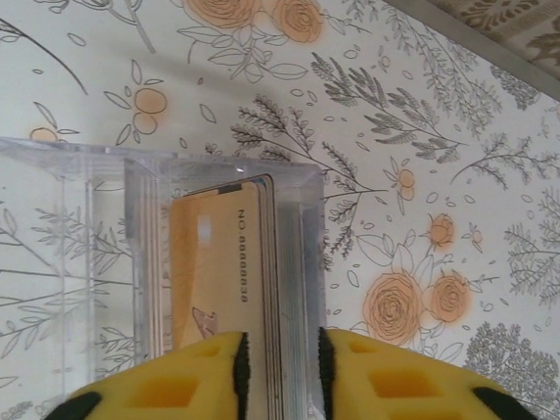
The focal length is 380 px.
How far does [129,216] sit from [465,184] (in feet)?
0.634

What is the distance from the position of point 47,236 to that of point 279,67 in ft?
0.412

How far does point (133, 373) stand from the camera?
0.070m

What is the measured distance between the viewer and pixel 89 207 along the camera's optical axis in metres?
0.146

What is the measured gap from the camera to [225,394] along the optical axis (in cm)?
6.9

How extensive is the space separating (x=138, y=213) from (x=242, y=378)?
0.292 feet

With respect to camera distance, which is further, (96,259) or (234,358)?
(96,259)

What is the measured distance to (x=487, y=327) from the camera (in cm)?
23.2

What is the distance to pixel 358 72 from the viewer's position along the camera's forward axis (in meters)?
0.206

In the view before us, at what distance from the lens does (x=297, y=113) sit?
0.188m

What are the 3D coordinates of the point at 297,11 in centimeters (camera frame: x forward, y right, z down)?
(19.3, 0.9, -10.2)

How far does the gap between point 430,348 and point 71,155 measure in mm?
201

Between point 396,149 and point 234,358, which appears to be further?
point 396,149

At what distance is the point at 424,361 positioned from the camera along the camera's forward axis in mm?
72

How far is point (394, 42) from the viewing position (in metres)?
0.218

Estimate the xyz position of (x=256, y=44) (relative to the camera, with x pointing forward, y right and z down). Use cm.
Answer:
(18.1, -1.2, -7.9)

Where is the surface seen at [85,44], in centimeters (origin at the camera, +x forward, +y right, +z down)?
(15.0, -7.8, -6.6)

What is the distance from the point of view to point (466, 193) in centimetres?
23.4

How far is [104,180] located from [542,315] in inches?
11.03

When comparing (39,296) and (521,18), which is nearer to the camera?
(39,296)

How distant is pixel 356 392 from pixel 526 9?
29.0 centimetres

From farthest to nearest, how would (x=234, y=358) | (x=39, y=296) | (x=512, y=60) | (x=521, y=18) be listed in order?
(x=512, y=60), (x=521, y=18), (x=39, y=296), (x=234, y=358)

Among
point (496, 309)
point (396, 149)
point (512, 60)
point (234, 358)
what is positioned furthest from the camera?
point (512, 60)
